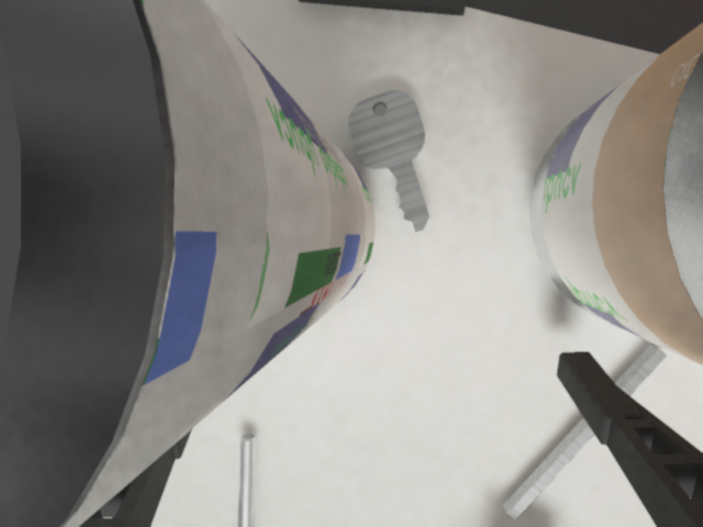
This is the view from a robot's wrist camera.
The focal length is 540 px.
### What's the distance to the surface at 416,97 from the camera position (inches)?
6 inches

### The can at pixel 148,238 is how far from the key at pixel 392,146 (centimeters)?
13 centimeters

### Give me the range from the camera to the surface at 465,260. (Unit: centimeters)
15 centimeters

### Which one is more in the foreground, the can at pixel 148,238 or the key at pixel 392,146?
The can

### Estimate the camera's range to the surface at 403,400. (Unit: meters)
0.16 meters

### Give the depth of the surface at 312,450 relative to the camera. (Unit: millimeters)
159 millimeters

